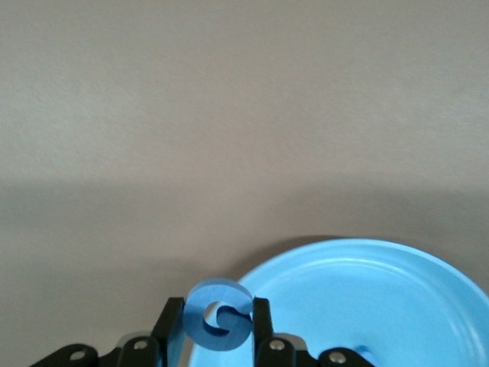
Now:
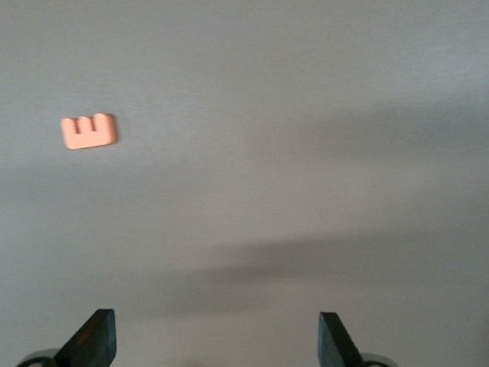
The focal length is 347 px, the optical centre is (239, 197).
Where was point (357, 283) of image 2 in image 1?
[54, 214]
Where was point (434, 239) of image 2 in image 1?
[125, 177]
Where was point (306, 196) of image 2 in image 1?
[10, 117]
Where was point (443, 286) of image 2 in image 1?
[133, 226]
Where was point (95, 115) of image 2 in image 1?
out of view
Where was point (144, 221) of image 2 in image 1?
out of view
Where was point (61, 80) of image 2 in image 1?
out of view
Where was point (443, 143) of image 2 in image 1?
[136, 82]
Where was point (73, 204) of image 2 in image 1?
out of view
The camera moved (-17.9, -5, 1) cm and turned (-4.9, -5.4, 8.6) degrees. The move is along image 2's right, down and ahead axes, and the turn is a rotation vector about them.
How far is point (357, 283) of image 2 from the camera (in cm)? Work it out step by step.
Same point in image 1: (54, 214)
Lens distortion: small
With the camera's turn undone = (54, 214) rotated by (4.9, 5.4, -8.6) degrees = (97, 208)
Disparity in x = 97 - 357 = -260 px
Pixels from centre = 97 - 239 = -142 px
Depth = (focal length · move right - pixels from centre · move ahead) / disparity = (347 · (-17.9) - (-142) · 1) / (-260) = (-6211.3 - (-142)) / (-260) = -6069.3 / (-260) = 23.3 cm
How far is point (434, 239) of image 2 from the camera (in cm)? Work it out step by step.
Same point in image 1: (125, 177)
Lens distortion: small
With the camera's turn undone = (125, 177) rotated by (4.9, 5.4, -8.6) degrees = (156, 163)
Disparity in x = 156 - 434 = -278 px
Pixels from centre = 156 - 239 = -83 px
Depth = (focal length · move right - pixels from centre · move ahead) / disparity = (347 · (-17.9) - (-83) · 1) / (-278) = (-6211.3 - (-83)) / (-278) = -6128.3 / (-278) = 22.0 cm
